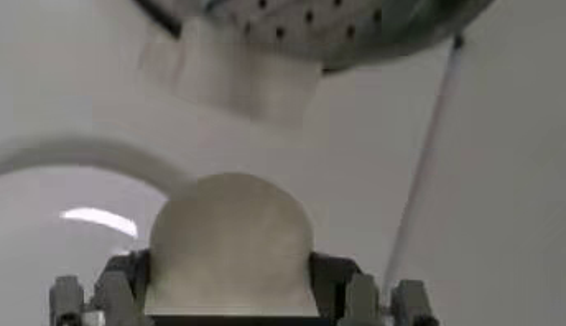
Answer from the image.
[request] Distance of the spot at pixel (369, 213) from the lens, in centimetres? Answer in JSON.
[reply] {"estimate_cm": 57.8}
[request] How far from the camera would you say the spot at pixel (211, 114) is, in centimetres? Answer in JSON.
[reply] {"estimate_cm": 50.2}
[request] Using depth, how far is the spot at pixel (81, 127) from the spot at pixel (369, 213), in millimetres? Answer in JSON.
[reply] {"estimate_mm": 299}
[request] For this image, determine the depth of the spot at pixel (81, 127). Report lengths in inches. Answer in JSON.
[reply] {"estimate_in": 17.9}
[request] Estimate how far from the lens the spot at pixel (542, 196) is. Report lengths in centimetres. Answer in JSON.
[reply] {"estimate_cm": 66.5}
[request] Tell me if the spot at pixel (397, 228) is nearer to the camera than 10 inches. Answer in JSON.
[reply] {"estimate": false}
